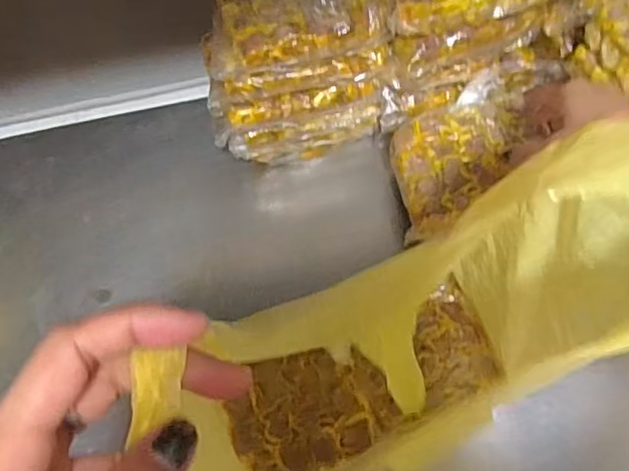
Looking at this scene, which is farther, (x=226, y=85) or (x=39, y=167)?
(x=39, y=167)

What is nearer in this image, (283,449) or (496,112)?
(283,449)

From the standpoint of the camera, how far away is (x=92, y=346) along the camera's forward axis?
0.178m

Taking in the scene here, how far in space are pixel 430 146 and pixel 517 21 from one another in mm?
135

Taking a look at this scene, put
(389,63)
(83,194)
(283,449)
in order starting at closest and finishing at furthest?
(283,449) → (389,63) → (83,194)

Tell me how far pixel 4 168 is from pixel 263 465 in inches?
16.29

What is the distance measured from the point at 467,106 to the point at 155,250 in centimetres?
33.6

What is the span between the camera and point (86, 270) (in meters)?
0.593

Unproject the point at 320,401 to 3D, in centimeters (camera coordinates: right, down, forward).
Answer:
(0.4, 13.6, 50.3)

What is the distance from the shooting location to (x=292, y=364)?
20.32 inches

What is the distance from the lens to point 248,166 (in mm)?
633

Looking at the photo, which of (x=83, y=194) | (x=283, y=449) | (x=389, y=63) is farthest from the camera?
(x=83, y=194)

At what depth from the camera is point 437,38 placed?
0.520 m

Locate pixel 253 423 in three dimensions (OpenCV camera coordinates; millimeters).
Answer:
(-51, 154, 500)

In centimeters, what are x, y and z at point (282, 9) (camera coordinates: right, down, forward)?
(-2.8, -19.5, 50.6)

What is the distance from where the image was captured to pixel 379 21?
49.9cm

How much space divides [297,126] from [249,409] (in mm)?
271

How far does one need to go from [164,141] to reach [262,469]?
0.342 metres

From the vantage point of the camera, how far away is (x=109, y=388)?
197mm

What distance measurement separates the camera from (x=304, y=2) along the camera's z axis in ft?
1.651

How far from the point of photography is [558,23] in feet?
1.798

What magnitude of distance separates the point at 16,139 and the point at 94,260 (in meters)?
0.173

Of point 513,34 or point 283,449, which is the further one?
point 513,34
